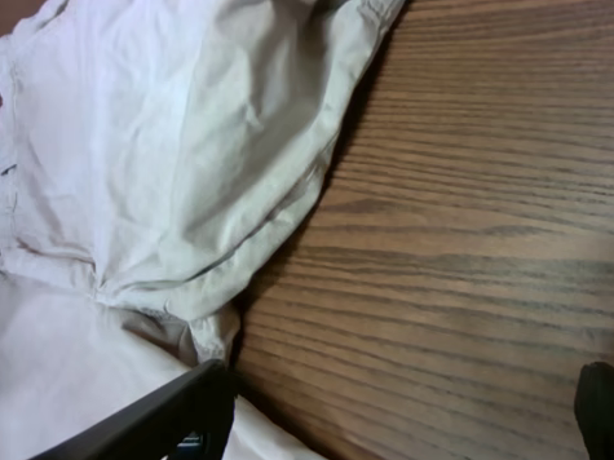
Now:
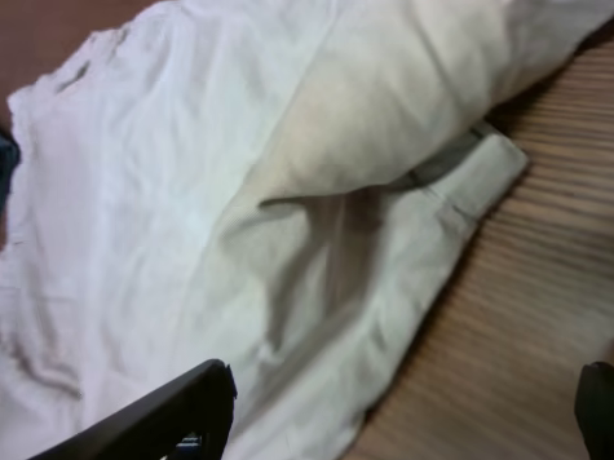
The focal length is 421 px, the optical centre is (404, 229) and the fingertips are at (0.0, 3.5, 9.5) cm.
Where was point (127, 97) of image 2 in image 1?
[113, 8]
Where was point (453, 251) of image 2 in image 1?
[373, 38]
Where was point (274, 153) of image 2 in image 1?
out of view
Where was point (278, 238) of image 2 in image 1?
[254, 19]
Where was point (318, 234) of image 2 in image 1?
[281, 23]
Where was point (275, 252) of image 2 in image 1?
[253, 31]
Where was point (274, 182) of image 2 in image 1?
out of view
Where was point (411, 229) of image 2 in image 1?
[346, 36]
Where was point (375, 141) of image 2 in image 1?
out of view
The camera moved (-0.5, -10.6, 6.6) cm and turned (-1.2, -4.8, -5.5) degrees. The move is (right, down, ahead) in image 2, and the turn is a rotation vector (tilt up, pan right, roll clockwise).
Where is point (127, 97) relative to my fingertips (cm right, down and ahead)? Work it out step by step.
In image 1: (113, 8)
Lens distortion: small
Without the rotation = (113, 8) rotated by (1.2, 4.8, 5.5) degrees = (181, -16)
Parallax in y = -16 - 97 = -113 px
Pixels from centre = -16 - 229 = -245 px
Depth = (focal length · move down - pixels from centre · move ahead) / parallax = (421 · (-10.6) - (-245) · 6.6) / (-113) = (-4462.6 - (-1617)) / (-113) = -2845.6 / (-113) = 25.2 cm
Right of the camera ≈ -16.9 cm
Down from the camera ≈ -8.0 cm
Offset = (right, down, depth) - fingertips = (-16.9, -8.0, 25.2) - (0.0, 3.5, 9.5) = (-16.9, -11.5, 15.7) cm
If I closed now, would that point be between the fingertips? no
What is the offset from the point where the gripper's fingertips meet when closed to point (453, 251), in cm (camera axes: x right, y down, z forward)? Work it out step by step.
In image 1: (373, 38)
Lens distortion: small
Without the rotation = (373, 38) rotated by (1.2, 4.8, 5.5) degrees = (427, 27)
Parallax in y = 27 - 251 = -224 px
Pixels from centre = 27 - 229 = -202 px
Depth = (focal length · move down - pixels from centre · move ahead) / parallax = (421 · (-10.6) - (-202) · 6.6) / (-224) = (-4462.6 - (-1333.2)) / (-224) = -3129.4 / (-224) = 14.0 cm
Right of the camera = (x - centre x) · depth / focal length = (453 - 404) · 14.0 / 421 = 1.6 cm
Down from the camera = (y - centre y) · depth / focal length = (251 - 229) · 14.0 / 421 = 0.7 cm
Offset = (right, down, depth) - fingertips = (1.6, 0.7, 14.0) - (0.0, 3.5, 9.5) = (1.6, -2.8, 4.5) cm
If I closed now, would that point be between the fingertips? no
